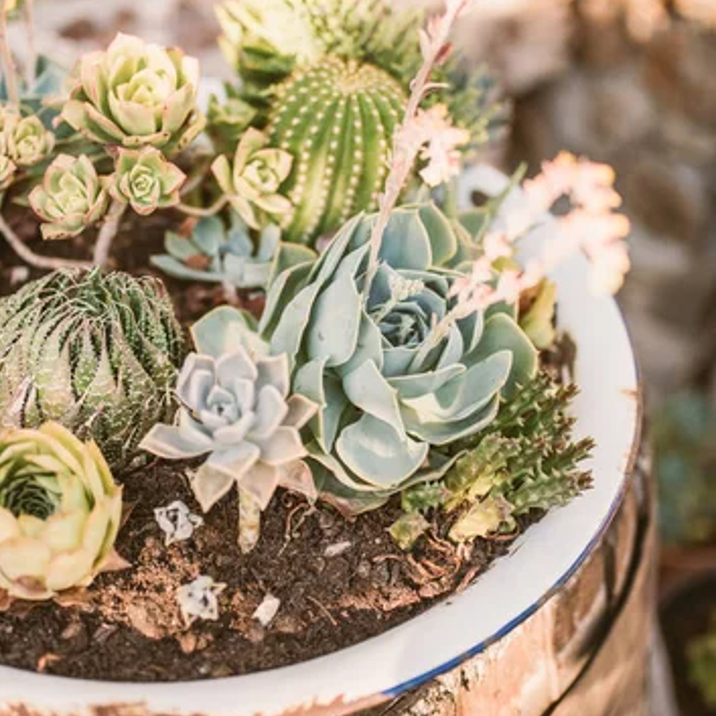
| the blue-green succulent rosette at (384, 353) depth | 36.4 inches. |
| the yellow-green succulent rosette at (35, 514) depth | 35.3 inches. |
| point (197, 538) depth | 37.2 inches. |
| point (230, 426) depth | 34.8 inches. |
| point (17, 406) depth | 36.8 inches. |
